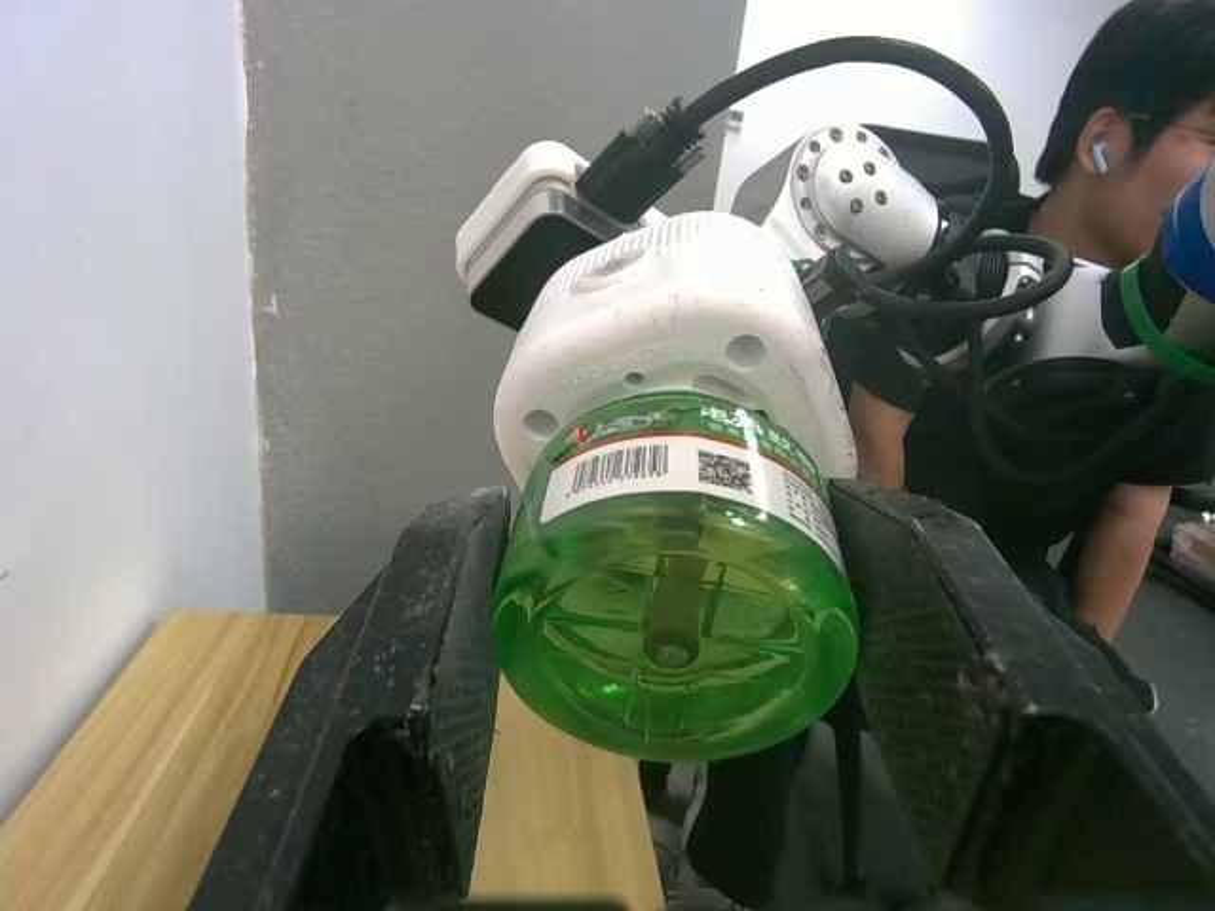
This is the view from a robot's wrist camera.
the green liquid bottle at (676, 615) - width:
38 millimetres
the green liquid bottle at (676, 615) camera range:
83 millimetres
